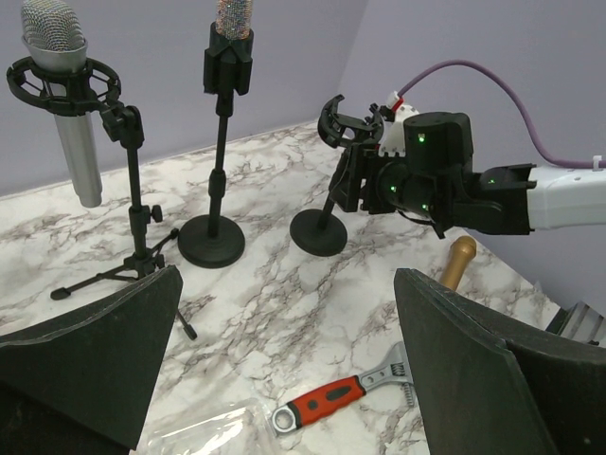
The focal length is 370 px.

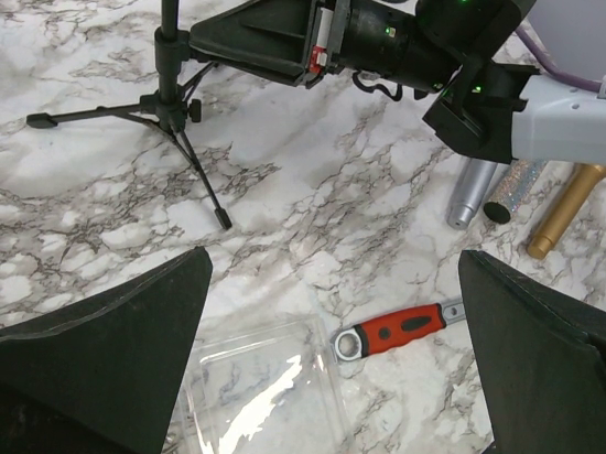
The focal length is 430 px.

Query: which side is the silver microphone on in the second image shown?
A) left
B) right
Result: B) right
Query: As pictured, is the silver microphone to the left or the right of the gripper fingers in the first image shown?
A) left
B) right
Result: A) left
